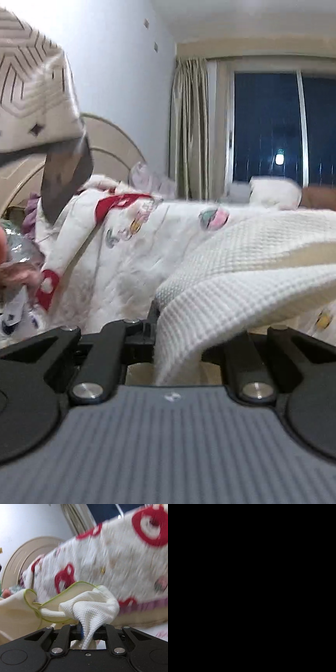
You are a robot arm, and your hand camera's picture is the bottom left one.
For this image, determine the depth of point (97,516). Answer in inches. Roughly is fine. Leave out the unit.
80

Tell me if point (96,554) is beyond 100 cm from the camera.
No.

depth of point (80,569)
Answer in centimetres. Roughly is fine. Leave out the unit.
55

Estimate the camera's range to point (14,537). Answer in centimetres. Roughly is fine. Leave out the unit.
113

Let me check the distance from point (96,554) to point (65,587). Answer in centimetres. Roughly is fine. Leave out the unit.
27

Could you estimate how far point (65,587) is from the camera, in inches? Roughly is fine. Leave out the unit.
25

